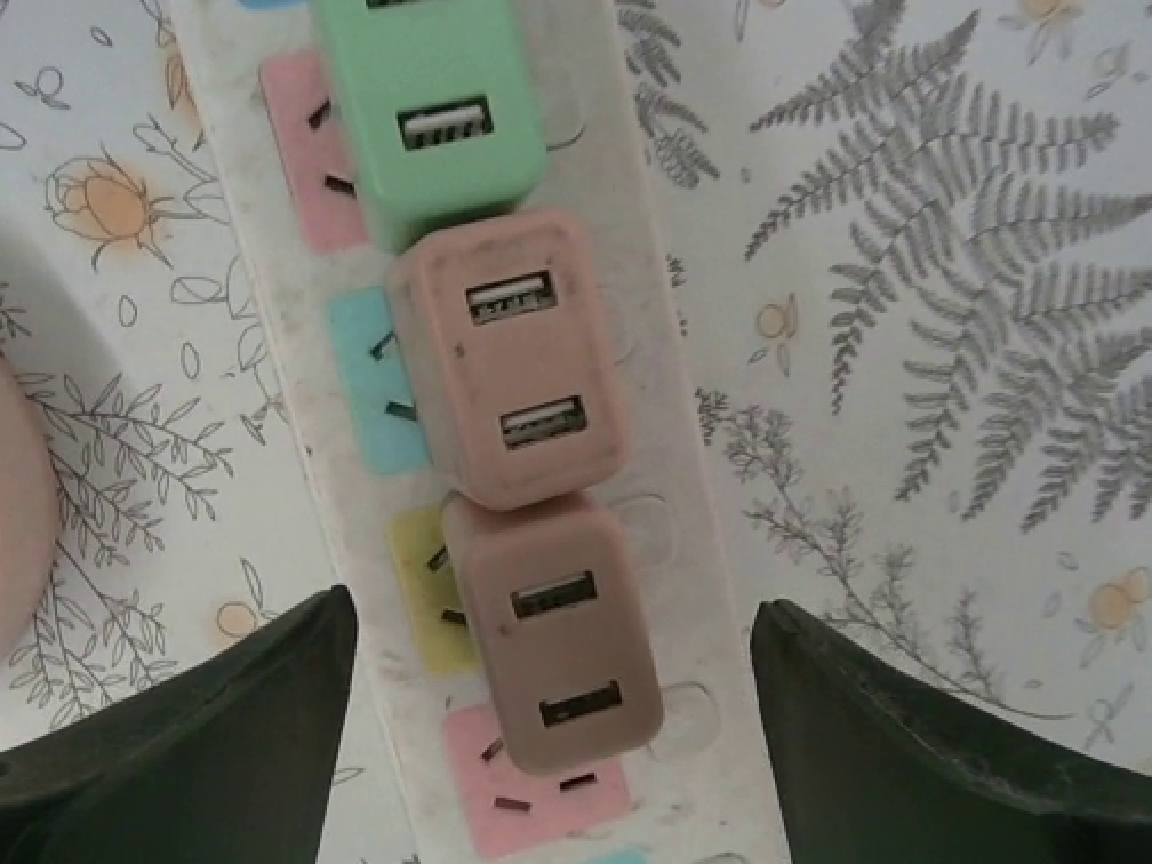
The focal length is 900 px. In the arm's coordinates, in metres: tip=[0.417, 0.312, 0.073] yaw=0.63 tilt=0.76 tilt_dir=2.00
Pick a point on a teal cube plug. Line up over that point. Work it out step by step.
Teal cube plug: pixel (437, 108)
Going straight down, the gripper lands at: (551, 614)
Gap right in the image ≈ -0.019 m
Gap up in the image ≈ 0.074 m
Image right, in the arm's axes = (cos(yaw), sin(yaw)) = (cos(0.63), sin(0.63)) = (0.808, 0.589)
Image up, in the arm's axes = (-sin(yaw), cos(yaw)) = (-0.589, 0.808)
Move = gap right * image right + gap up * image up = -0.019 * (0.808, 0.589) + 0.074 * (-0.589, 0.808) = (-0.059, 0.049) m
Target = tip + move = (0.417, 0.312) + (-0.059, 0.049) = (0.358, 0.361) m
Distance to move = sqrt((-0.059)^2 + 0.049^2) = 0.077 m
Already lined up (within 0.02 m)? 0.077 >= 0.02, so no
